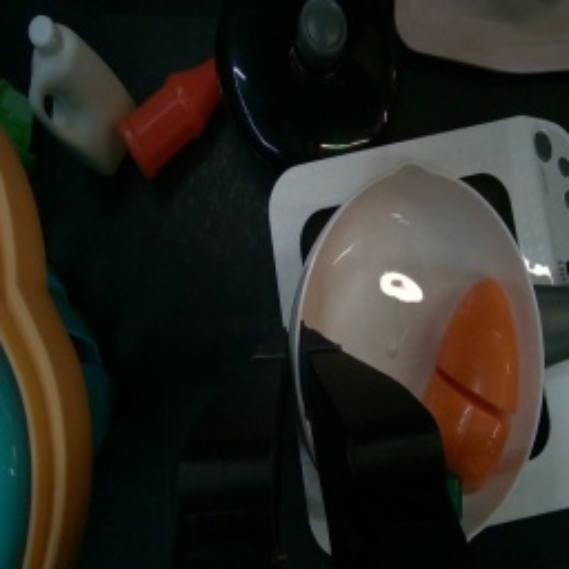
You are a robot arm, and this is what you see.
(1) Estimate the camera's range to the white stove at pixel [310, 203]. Reply in plain English.
Solution: Measured from the camera, the white stove at pixel [310, 203] is 7.0 inches away.
(2) So how far away from us is the point at [430, 81] in this picture? Reply in plain English.
Solution: The distance from the camera to the point at [430, 81] is 7.6 inches.
(3) Give an estimate of the distance between the point at [430, 81] and the white stove at pixel [310, 203]. Reply in plain English.
Solution: The estimated distance from the white stove at pixel [310, 203] to the point at [430, 81] is 3.5 inches.
(4) How far is the point at [278, 247] from me, looking through this camera? Reply in plain English.
Solution: The z-distance from the camera to the point at [278, 247] is 7.0 inches.
(5) How much is the distance from the point at [556, 385] to the point at [278, 247]? Reply in plain English.
Solution: A straight line from the point at [556, 385] to the point at [278, 247] would be 5.8 inches long.
(6) Estimate the distance from the camera to the point at [307, 203]. Reply in plain English.
Solution: From where the picture was taken, the point at [307, 203] is about 7.0 inches away.
(7) What depth would a depth sensor at the camera report for the point at [556, 385]? Reply in plain English.
Solution: Along the camera's viewing axis, the point at [556, 385] is 6.7 inches out.
